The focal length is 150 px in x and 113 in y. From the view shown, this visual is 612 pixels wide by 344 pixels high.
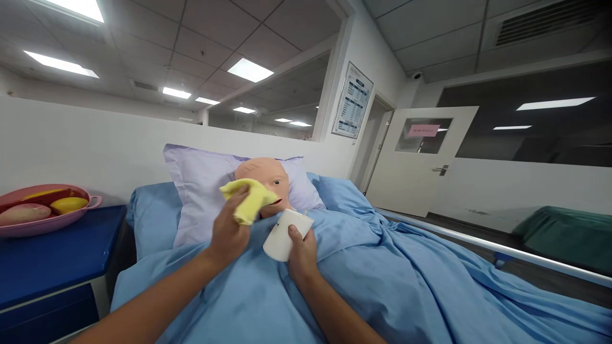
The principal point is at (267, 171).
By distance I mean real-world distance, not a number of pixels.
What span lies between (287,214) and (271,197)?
92mm

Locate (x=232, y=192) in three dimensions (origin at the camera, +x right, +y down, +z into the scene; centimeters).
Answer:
(-7.2, 5.6, 30.4)

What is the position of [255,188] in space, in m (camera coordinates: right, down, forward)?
(-0.022, 0.038, 0.257)

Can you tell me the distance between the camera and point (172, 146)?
0.449m

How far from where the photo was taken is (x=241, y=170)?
412 mm

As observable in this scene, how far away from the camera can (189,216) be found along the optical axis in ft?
1.332

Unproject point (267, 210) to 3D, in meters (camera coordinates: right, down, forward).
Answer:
(0.000, 0.141, 0.408)

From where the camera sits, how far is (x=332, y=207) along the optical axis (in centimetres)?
65.3

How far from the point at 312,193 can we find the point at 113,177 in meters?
0.856

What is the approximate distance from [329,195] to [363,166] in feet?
8.501

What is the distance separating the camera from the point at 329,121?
1376 millimetres

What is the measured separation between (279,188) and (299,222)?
0.128m

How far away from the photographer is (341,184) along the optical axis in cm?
73.4

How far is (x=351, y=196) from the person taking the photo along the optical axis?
0.668m

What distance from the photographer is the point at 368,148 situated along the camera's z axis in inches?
101.59

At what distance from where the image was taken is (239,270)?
0.285m
